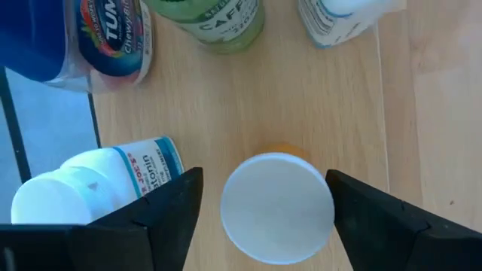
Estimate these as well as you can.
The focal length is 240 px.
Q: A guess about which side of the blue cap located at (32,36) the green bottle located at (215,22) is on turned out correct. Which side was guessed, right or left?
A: right
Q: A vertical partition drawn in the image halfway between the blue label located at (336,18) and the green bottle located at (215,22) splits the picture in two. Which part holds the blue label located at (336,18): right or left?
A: right
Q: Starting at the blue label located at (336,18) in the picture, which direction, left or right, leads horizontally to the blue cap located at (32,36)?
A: left
